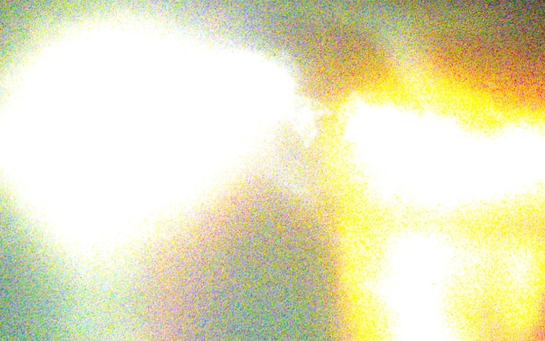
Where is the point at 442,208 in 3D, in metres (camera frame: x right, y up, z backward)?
(2.09, -0.47, -24.88)

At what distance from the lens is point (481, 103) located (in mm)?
24946

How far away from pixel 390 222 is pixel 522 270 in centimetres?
172

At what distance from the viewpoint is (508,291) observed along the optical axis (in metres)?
24.9

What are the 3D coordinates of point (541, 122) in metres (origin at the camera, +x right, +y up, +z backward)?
(3.31, 0.58, -24.96)

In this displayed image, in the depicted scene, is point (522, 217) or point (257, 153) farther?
point (257, 153)

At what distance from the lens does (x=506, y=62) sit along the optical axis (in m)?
24.8

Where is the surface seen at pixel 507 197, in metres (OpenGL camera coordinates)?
(2.89, -0.32, -24.91)

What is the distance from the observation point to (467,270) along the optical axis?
2489 centimetres

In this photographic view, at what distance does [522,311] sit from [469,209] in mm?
1420

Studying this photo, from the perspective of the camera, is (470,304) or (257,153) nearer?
(470,304)

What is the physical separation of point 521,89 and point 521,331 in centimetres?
295

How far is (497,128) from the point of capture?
24952mm

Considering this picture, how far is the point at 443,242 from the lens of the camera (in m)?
24.9

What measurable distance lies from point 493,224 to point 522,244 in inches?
17.1

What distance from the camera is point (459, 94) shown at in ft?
81.8

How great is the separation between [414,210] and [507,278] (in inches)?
55.6

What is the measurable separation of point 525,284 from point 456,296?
864 millimetres

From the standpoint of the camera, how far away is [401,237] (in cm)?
2483

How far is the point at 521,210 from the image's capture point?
980 inches
